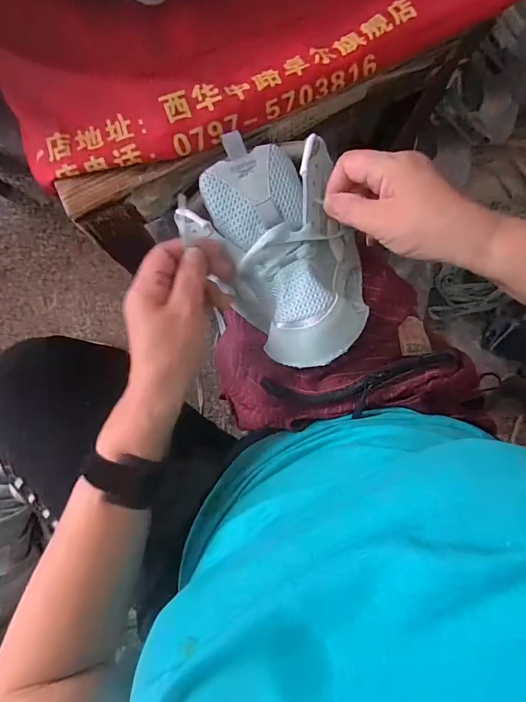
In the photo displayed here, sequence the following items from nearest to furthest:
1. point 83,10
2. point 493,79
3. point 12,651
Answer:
point 12,651, point 83,10, point 493,79

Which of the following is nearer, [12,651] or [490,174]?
[12,651]

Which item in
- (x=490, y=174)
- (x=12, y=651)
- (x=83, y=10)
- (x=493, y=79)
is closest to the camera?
(x=12, y=651)

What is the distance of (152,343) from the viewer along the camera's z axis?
1.010 ft

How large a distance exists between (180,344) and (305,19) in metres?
0.299

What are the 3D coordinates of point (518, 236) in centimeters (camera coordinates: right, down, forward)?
(17.2, -7.7, 28.0)

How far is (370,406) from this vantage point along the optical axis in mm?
362

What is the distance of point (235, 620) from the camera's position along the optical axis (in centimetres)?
19.9

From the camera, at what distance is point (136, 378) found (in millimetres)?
316

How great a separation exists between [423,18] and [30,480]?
53.7 cm

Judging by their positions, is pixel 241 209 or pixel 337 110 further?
pixel 337 110

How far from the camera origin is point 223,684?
0.188 metres

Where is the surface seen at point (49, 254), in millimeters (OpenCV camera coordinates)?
(-412, -188, 809)

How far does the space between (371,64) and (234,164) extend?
0.144 m

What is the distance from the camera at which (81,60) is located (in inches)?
13.24

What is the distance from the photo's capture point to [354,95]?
38.0 cm

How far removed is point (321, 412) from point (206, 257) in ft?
0.544

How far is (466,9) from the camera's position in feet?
1.158

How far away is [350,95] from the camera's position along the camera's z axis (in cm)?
37.7

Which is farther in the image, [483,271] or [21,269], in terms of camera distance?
[21,269]

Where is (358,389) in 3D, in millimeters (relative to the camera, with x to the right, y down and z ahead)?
(82, 32, 363)

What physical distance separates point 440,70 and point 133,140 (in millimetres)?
323

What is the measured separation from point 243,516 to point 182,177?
28.4 cm
